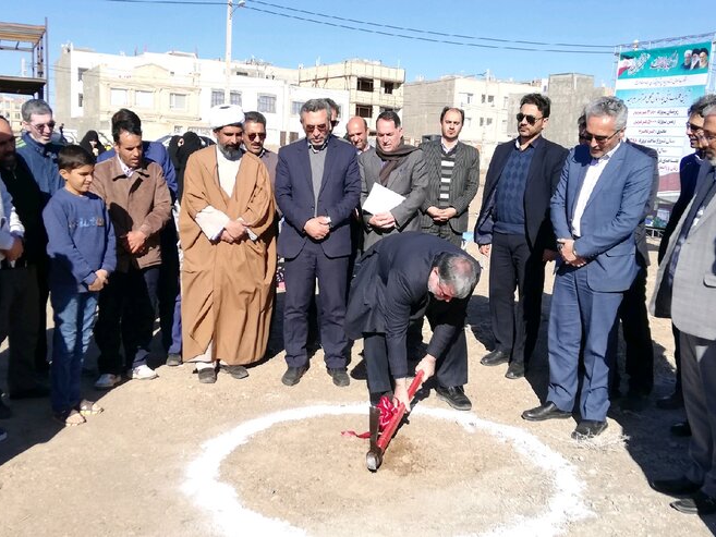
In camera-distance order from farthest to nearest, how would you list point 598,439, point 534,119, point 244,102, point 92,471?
point 244,102
point 534,119
point 598,439
point 92,471

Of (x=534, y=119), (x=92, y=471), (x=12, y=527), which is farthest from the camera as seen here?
(x=534, y=119)

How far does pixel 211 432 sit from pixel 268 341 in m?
1.91

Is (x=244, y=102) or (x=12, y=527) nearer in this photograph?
(x=12, y=527)

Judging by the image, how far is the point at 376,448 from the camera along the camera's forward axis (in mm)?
3960

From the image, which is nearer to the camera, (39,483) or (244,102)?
(39,483)

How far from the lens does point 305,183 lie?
5482 mm

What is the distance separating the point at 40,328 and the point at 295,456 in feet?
7.83

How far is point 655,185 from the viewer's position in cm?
496

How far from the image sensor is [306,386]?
5412 mm

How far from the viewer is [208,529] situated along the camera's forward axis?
10.8 feet

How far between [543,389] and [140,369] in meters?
3.14

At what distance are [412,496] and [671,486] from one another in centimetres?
138

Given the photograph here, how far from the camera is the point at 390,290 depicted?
13.8 ft

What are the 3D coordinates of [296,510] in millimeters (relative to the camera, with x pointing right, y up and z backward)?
(-306, -1209, -3493)

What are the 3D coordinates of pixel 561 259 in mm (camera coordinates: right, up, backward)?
(1373, 59, -4744)

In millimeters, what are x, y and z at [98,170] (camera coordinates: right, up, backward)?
(-1937, 732, -5188)

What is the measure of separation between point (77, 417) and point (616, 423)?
357 cm

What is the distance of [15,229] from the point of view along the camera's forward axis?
13.3 feet

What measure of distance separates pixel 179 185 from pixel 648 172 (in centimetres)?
414

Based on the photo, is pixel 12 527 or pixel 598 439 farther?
pixel 598 439

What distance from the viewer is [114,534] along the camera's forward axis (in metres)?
3.20

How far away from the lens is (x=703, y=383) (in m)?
3.54
